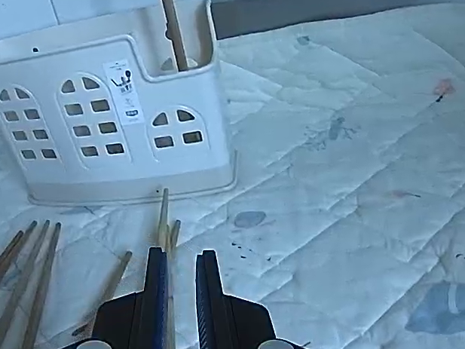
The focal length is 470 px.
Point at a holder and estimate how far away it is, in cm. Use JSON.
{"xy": [102, 117], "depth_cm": 34.8}
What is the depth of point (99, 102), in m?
0.34
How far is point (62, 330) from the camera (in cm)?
28.2
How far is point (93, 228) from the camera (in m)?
0.37
